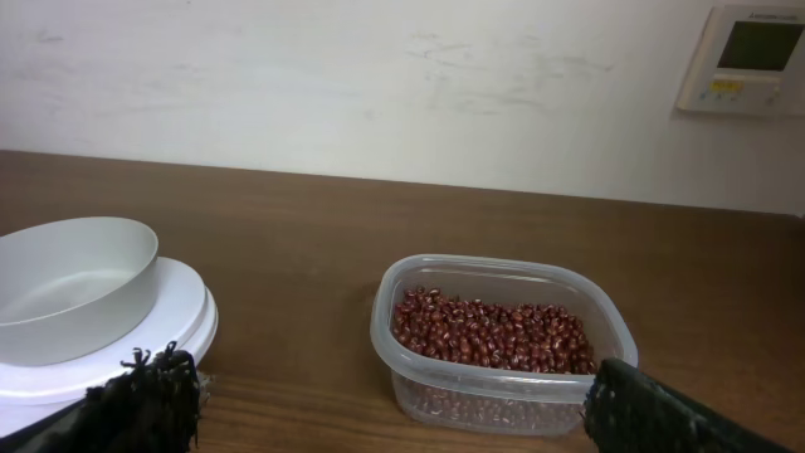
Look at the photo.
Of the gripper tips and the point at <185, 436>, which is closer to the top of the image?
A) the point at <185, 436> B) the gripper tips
B

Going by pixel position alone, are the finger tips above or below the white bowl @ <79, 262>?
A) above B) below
B

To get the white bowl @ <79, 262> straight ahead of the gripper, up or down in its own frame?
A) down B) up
A

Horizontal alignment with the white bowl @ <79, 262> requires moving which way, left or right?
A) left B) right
A

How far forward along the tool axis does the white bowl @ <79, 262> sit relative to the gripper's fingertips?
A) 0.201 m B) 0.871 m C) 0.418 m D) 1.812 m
A

